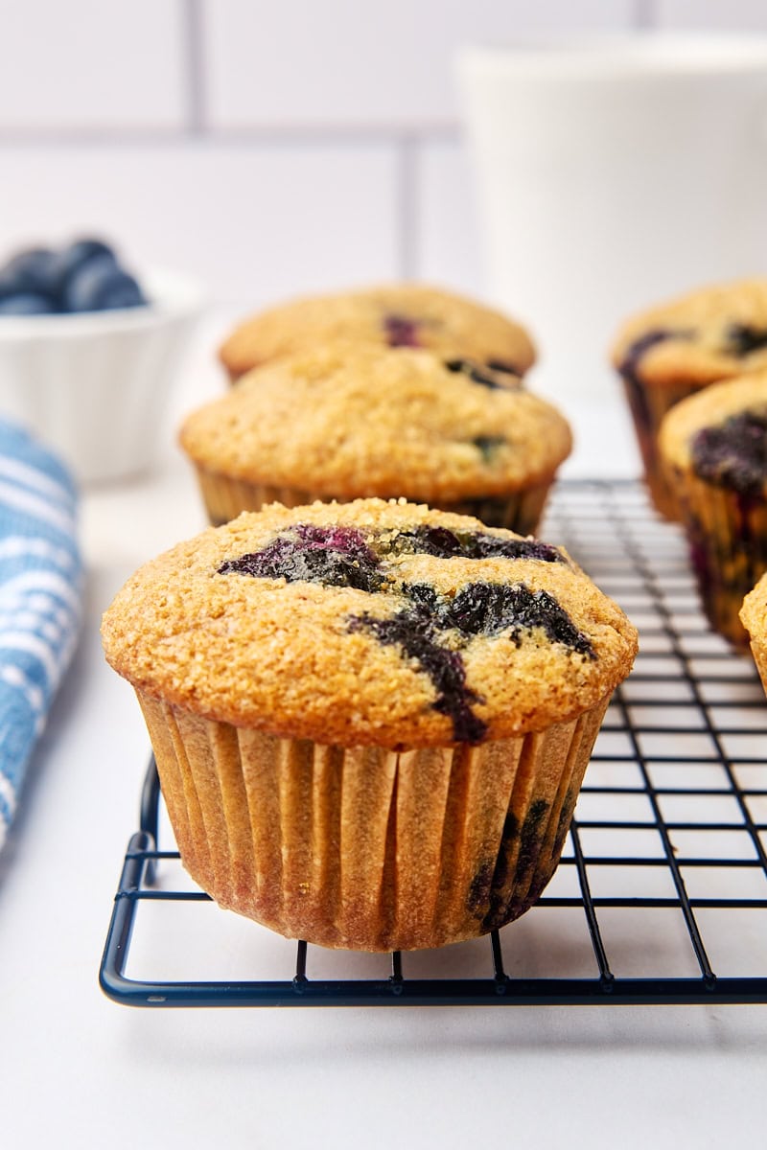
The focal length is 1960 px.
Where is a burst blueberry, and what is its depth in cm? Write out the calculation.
Position in the image: (313, 559)
Opposite edges: (222, 563), (378, 560)
Span in pixels = sqrt((378 - 222)**2 + (563 - 560)**2) = 156 px
Physical span ~ 2.2 cm
Depth = focal length * physical span / span in pixels = 1960 * 2.2 / 156 = 27.6 cm
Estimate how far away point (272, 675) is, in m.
0.248
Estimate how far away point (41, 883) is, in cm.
28.9
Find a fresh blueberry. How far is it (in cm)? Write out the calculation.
Position in the image: (102, 287)
Opposite edges: (63, 288), (138, 287)
Span in pixels = sqrt((138 - 63)**2 + (288 - 287)**2) = 75 px
Physical span ~ 1.7 cm
Depth = focal length * physical span / span in pixels = 1960 * 1.7 / 75 = 44.4 cm
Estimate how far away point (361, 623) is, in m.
0.256
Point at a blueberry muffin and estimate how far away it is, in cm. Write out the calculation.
Position in the image: (369, 715)
Opposite edges: (107, 655), (586, 761)
Span in pixels = sqrt((586 - 107)**2 + (761 - 655)**2) = 491 px
Physical span ~ 6.5 cm
Depth = focal length * physical span / span in pixels = 1960 * 6.5 / 491 = 25.9 cm
